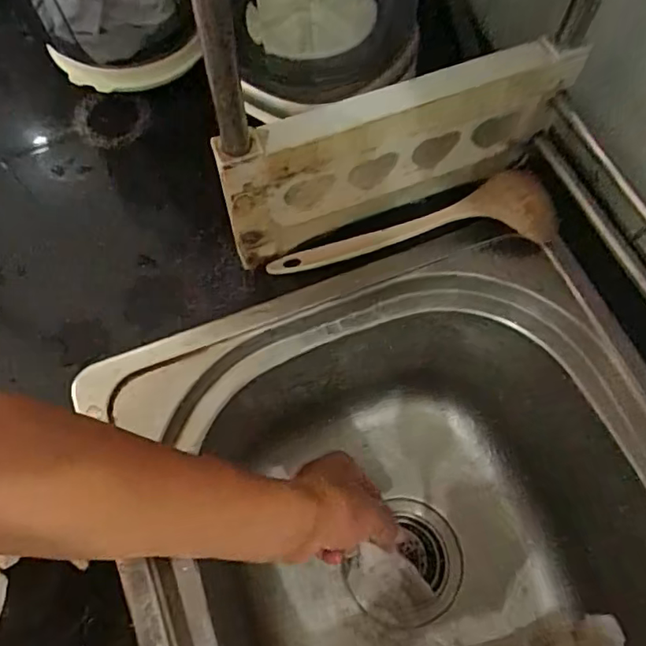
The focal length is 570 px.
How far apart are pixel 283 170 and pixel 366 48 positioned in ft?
0.33

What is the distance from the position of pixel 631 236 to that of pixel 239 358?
0.31 meters

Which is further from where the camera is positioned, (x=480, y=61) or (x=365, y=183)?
(x=365, y=183)

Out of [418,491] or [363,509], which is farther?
[418,491]

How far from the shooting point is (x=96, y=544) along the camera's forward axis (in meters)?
0.29

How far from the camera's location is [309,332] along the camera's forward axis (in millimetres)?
417

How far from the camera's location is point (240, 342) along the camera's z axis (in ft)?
1.32

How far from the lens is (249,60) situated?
365 millimetres

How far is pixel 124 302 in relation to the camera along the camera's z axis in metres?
0.42

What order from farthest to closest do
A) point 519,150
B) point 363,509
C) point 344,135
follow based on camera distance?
point 519,150 > point 363,509 > point 344,135

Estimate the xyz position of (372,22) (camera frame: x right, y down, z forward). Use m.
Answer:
(0.032, -0.192, 0.362)

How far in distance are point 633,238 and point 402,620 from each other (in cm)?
38.0

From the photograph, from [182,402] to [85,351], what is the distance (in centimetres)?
7.9

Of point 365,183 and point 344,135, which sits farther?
point 365,183

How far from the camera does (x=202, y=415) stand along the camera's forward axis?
40.0cm

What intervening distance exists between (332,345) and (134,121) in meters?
0.26

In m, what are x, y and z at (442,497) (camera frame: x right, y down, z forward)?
(0.117, 0.172, 0.556)

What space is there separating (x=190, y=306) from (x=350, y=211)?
13.7 cm

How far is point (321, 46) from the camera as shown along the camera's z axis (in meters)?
0.36

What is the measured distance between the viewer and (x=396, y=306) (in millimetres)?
427

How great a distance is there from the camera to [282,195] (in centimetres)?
36.4

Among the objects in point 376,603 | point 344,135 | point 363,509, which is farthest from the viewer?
point 376,603

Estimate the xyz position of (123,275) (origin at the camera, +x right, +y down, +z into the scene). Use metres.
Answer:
(-0.154, -0.037, 0.435)
